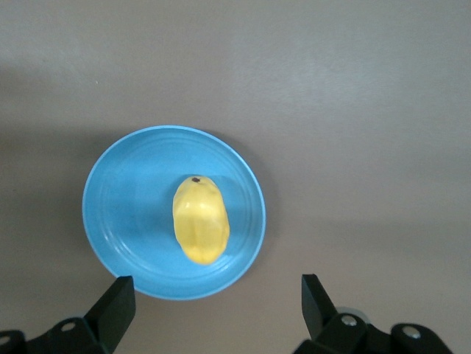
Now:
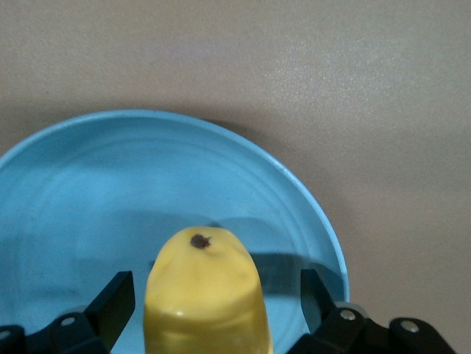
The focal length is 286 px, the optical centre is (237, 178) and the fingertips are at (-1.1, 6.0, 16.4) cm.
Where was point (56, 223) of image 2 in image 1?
[125, 180]
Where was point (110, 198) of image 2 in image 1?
[152, 167]
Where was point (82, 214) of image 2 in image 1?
[138, 176]
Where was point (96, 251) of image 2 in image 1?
[144, 195]
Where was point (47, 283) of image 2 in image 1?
[119, 211]
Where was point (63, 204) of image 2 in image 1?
[129, 171]
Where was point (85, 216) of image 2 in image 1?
[140, 177]
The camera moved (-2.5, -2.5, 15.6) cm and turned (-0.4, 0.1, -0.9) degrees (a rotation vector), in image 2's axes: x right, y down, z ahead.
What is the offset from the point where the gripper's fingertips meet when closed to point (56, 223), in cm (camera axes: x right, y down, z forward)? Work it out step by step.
Match in image 1: (125, 180)
Lens distortion: small
Without the rotation = (125, 180) rotated by (0.4, -0.1, 0.9) degrees = (124, 176)
Disparity in x = 124 − 56 = 68 px
Pixels from centre = 124 − 237 = -113 px
Depth = (focal length × move right − pixels from centre × move ahead) ÷ disparity = (286 × (-2.5) − (-113) × 15.6) ÷ 68 = (-715 − (-1762.8)) ÷ 68 = 1047.8 ÷ 68 = 15.4 cm
Right of the camera ≈ -9.9 cm
Down from the camera ≈ 2.5 cm
Offset = (right, down, depth) − fingertips = (-9.9, 2.5, 15.4) − (-1.1, 6.0, 16.4) = (-8.8, -3.5, -1.0) cm
Between the fingers? no
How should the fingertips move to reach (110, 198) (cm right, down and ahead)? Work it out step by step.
Match in image 1: (152, 167)
Lens distortion: small
Without the rotation = (152, 167) rotated by (0.4, -0.1, 0.9) degrees = (152, 164)
Disparity in x = 152 − 110 = 42 px
Pixels from centre = 152 − 237 = -85 px
Depth = (focal length × move right − pixels from centre × move ahead) ÷ disparity = (286 × (-2.5) − (-85) × 15.6) ÷ 42 = (-715 − (-1326)) ÷ 42 = 611 ÷ 42 = 14.5 cm
Right of the camera = (x − centre x) × depth ÷ focal length = (110 − 237) × 14.5 ÷ 286 = -6.4 cm
Down from the camera = (y − centre y) × depth ÷ focal length = (198 − 178) × 14.5 ÷ 286 = 1.0 cm
Offset = (right, down, depth) − fingertips = (-6.4, 1.0, 14.5) − (-1.1, 6.0, 16.4) = (-5.3, -5.0, -1.9) cm
Between the fingers? no
